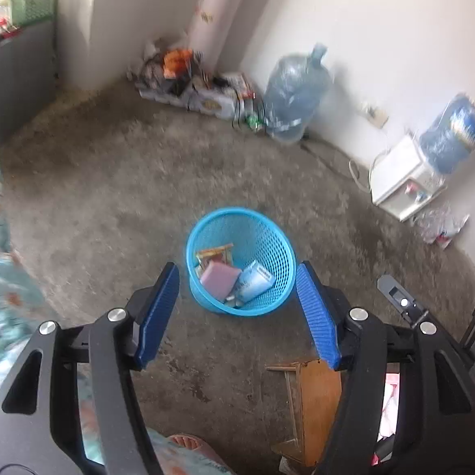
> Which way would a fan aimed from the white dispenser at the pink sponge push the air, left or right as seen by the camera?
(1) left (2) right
1
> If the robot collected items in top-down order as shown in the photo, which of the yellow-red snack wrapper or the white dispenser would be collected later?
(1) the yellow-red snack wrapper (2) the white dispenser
1
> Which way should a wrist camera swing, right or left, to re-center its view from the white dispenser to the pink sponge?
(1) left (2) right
1
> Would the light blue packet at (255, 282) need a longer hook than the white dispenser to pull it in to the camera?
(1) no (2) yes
1
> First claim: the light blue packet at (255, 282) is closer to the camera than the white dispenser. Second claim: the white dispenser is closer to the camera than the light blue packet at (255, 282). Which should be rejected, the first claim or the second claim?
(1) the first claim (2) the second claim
2
